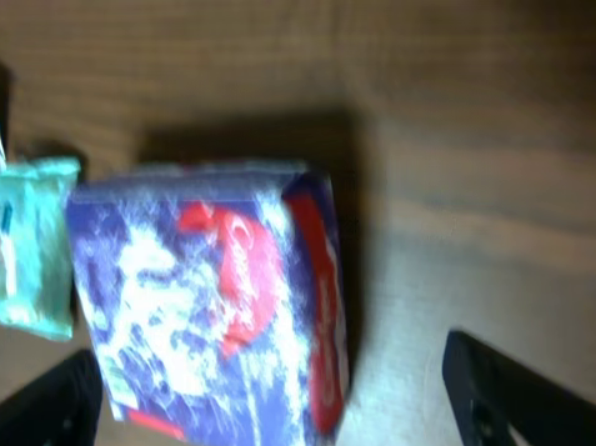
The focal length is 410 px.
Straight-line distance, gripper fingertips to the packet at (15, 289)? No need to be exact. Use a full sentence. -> Measured at the fingertips, my distance to the packet at (15, 289) is 210 millimeters.
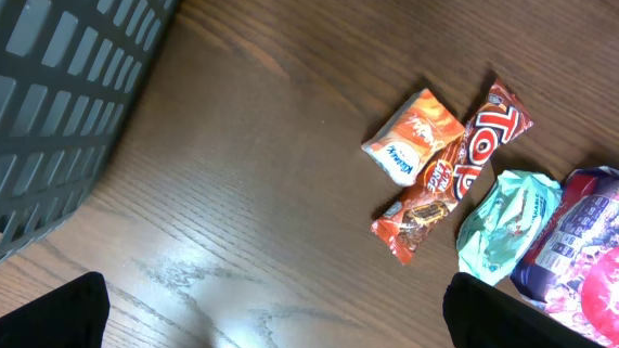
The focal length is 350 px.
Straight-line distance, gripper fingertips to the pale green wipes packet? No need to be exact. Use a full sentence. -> Measured at the fingertips, my distance to the pale green wipes packet is 291 millimeters.
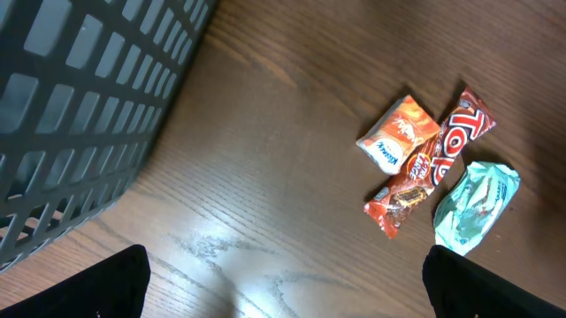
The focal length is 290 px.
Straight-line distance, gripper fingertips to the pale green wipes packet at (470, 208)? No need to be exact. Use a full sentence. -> Measured at the fingertips, my distance to the pale green wipes packet at (470, 208) is 291 millimeters.
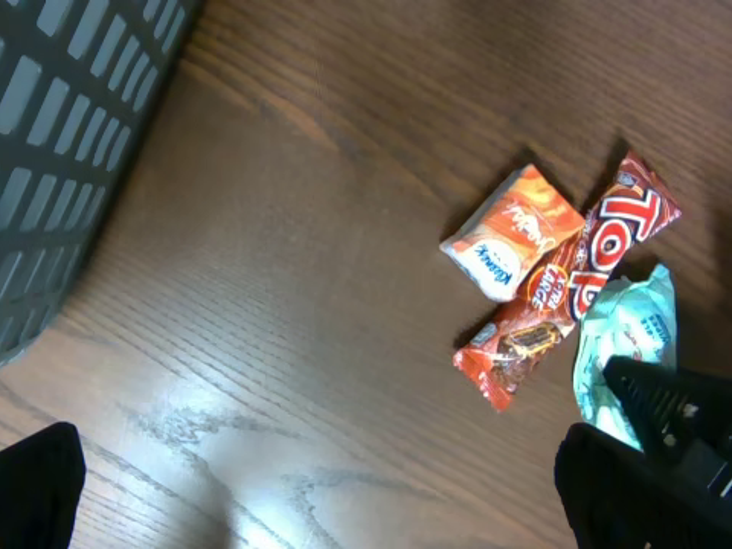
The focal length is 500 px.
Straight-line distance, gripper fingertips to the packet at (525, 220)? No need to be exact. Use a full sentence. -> Measured at the fingertips, my distance to the packet at (525, 220) is 249 millimeters.
